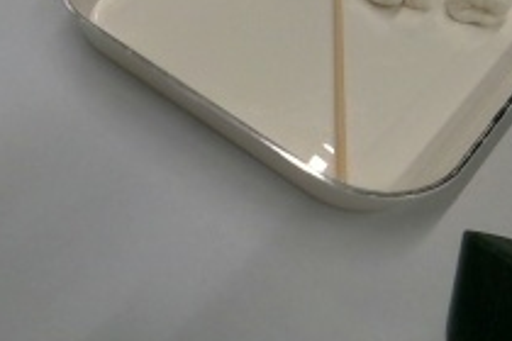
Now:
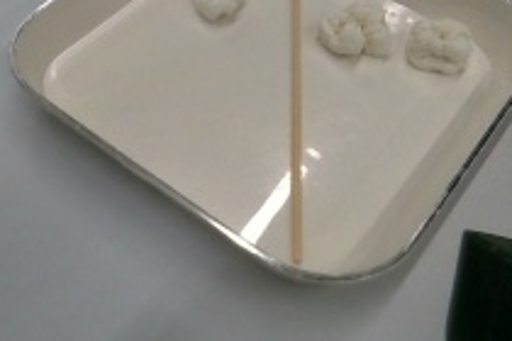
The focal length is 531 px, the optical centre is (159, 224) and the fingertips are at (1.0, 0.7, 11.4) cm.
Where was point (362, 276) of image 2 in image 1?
[410, 194]
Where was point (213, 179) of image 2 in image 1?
[259, 111]
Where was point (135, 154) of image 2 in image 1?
[184, 79]
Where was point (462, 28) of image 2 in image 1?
out of view
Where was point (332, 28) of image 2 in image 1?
out of view
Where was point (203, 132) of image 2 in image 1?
[248, 70]
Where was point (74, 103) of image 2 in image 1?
[121, 39]
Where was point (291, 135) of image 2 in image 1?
[334, 77]
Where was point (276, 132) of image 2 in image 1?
[319, 74]
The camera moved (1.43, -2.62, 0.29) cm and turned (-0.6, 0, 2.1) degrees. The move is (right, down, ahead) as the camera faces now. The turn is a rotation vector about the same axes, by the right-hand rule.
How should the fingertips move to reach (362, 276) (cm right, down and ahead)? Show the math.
In image 1: (410, 194)
Lens distortion: small
Without the rotation = (410, 194) rotated by (0.6, 0, -2.1) degrees = (409, 179)
Parallax in y = 179 - 276 = -97 px
Pixels from centre = 179 - 224 = -45 px
Depth = (focal length · move down - pixels from centre · move ahead) / parallax = (531 · (-2.62) - (-45) · 0.29) / (-97) = (-1391.22 - (-13.05)) / (-97) = -1378.17 / (-97) = 14.2 cm
Right of the camera = (x - centre x) · depth / focal length = (362 - 159) · 14.2 / 531 = 5.4 cm
Down from the camera = (y - centre y) · depth / focal length = (276 - 224) · 14.2 / 531 = 1.4 cm
From the fingertips = (right, down, depth) - fingertips = (5.4, 1.4, 14.2) - (1.0, 0.7, 11.4) = (4.4, 0.7, 2.8) cm
Is that point where the fingertips would close? no
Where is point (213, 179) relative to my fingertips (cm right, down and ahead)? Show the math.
In image 1: (259, 111)
Lens distortion: small
Without the rotation = (259, 111) rotated by (0.6, 0, -2.1) degrees = (255, 102)
Parallax in y = 102 - 179 = -77 px
Pixels from centre = 102 - 224 = -122 px
Depth = (focal length · move down - pixels from centre · move ahead) / parallax = (531 · (-2.62) - (-122) · 0.29) / (-77) = (-1391.22 - (-35.38)) / (-77) = -1355.84 / (-77) = 17.6 cm
Right of the camera = (x - centre x) · depth / focal length = (213 - 159) · 17.6 / 531 = 1.8 cm
Down from the camera = (y - centre y) · depth / focal length = (179 - 224) · 17.6 / 531 = -1.5 cm
From the fingertips = (right, down, depth) - fingertips = (1.8, -1.5, 17.6) - (1.0, 0.7, 11.4) = (0.8, -2.2, 6.2) cm
Is that point where the fingertips would close? no
